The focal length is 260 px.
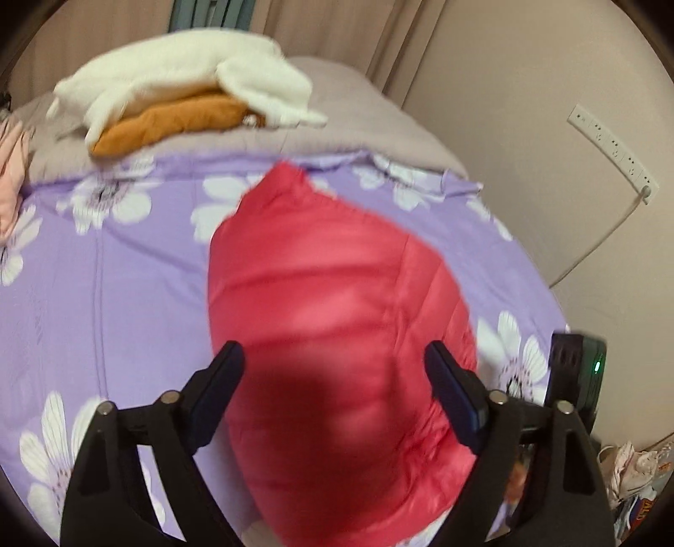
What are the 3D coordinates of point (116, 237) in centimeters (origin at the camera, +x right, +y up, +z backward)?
(-30.9, 5.0, -26.0)

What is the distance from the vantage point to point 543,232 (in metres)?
0.73

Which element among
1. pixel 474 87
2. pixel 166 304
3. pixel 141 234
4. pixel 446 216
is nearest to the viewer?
pixel 166 304

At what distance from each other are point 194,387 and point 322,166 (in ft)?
1.50

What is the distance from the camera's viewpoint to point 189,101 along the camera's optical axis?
32.3 cm

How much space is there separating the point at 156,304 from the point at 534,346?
22.20 inches

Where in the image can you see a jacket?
(319, 294)

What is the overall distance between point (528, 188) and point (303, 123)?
0.86 meters

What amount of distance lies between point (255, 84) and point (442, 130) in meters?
1.05

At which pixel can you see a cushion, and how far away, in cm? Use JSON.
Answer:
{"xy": [168, 122], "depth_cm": 31.1}

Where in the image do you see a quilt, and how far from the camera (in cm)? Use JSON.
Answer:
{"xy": [379, 113], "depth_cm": 65.7}

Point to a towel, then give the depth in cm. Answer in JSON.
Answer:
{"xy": [189, 75], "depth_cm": 29.5}

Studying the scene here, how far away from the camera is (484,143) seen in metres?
0.89

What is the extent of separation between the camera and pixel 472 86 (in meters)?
0.83

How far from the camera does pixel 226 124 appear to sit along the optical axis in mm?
375

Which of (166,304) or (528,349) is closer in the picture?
(166,304)

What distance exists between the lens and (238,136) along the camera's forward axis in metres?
0.39

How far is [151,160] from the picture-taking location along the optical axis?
32.8 cm

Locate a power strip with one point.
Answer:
(610,147)

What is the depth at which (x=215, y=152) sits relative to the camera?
1.213 feet

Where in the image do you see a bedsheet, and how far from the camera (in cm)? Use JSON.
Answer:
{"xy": [126, 294], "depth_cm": 22.6}

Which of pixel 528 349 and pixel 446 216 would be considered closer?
pixel 528 349

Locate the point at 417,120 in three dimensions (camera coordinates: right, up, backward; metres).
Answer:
(0.450, 0.859, -1.214)
